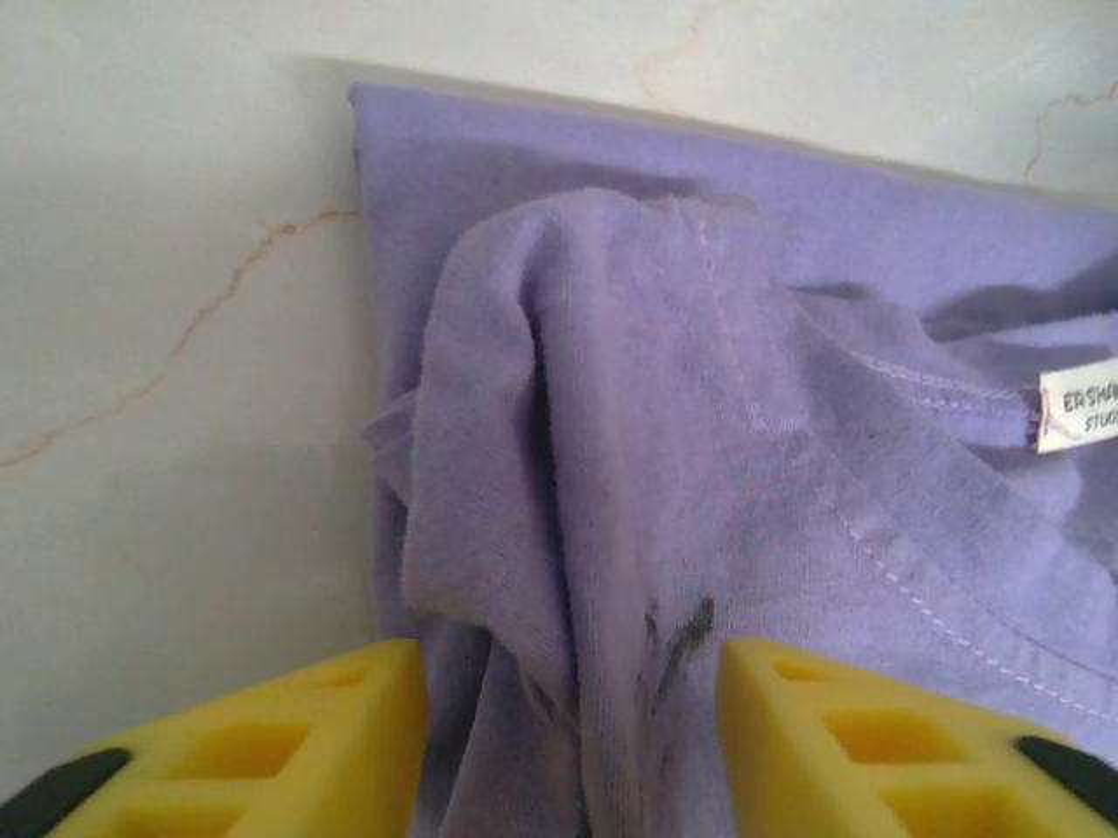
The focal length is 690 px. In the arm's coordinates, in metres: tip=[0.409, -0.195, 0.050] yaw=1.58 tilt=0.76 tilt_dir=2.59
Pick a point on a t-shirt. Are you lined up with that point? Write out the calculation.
T-shirt: at (577, 524)
Where the gripper would land if lowered straight down: (571, 673)
Offset right in the image ≈ -0.003 m
Offset up in the image ≈ 0.020 m
Image right, in the arm's axes = (cos(yaw), sin(yaw)) = (cos(1.58), sin(1.58)) = (-0.009, 1.000)
Image up, in the arm's axes = (-sin(yaw), cos(yaw)) = (-1.000, -0.009)
Move = offset right * image right + offset up * image up = -0.003 * (-0.009, 1.000) + 0.020 * (-1.000, -0.009) = (-0.020, -0.003) m
Target = tip + move = (0.409, -0.195) + (-0.020, -0.003) = (0.389, -0.198) m
Distance to move = sqrt((-0.020)^2 + (-0.003)^2) = 0.02022 m
Lined up (within 0.02 m)? 0.02022 >= 0.02, so no
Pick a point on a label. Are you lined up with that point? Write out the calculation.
Label: at (1078, 404)
Where the gripper would land if lowered straight down: (571, 673)
Offset right in the image ≈ 0.133 m
Offset up in the image ≈ 0.048 m
Image right, in the arm's axes = (cos(yaw), sin(yaw)) = (cos(1.58), sin(1.58)) = (-0.009, 1.000)
Image up, in the arm's axes = (-sin(yaw), cos(yaw)) = (-1.000, -0.009)
Move = offset right * image right + offset up * image up = 0.133 * (-0.009, 1.000) + 0.048 * (-1.000, -0.009) = (-0.049, 0.133) m
Target = tip + move = (0.409, -0.195) + (-0.049, 0.133) = (0.360, -0.062) m
Distance to move = sqrt((-0.049)^2 + 0.133^2) = 0.142 m
Lined up (within 0.02 m)? 0.142 >= 0.02, so no
